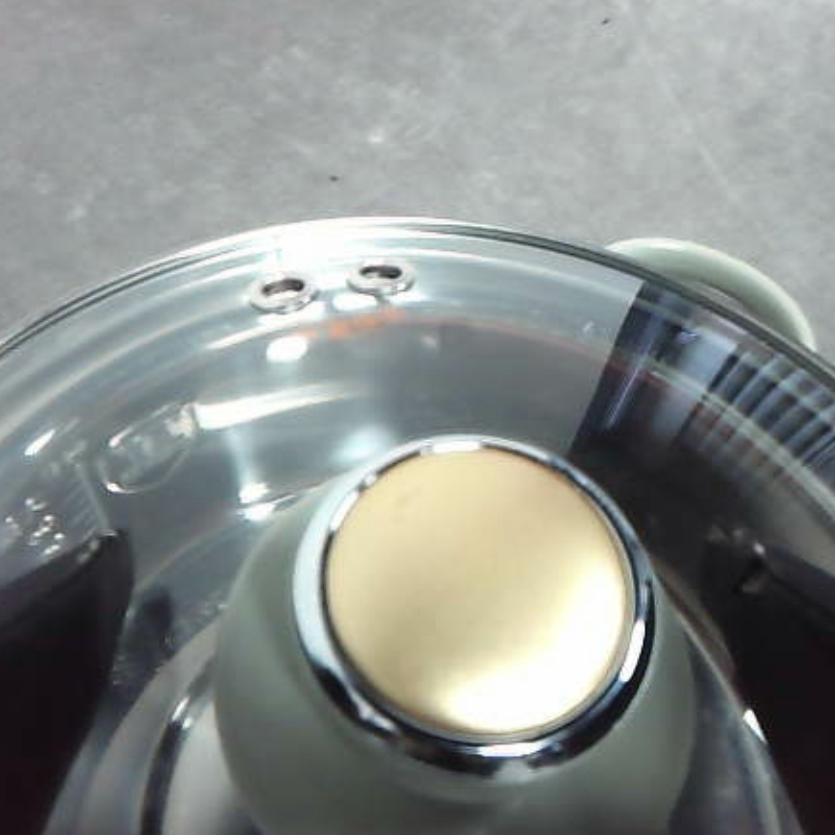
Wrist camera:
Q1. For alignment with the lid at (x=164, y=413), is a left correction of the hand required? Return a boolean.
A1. true

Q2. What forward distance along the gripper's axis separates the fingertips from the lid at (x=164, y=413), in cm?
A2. 7.4 centimeters

